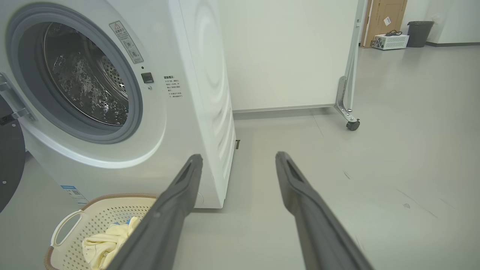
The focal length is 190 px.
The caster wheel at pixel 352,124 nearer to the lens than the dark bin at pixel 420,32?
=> Yes
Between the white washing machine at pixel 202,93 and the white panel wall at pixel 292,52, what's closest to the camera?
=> Looks like the white washing machine.
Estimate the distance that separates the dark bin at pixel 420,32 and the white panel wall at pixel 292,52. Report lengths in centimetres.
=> Somewhere around 264.4 centimetres.
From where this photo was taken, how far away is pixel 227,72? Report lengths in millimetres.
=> 977 millimetres, roughly.
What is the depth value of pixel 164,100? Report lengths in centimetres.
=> It's about 40.7 centimetres away.
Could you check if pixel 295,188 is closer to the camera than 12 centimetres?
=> Yes
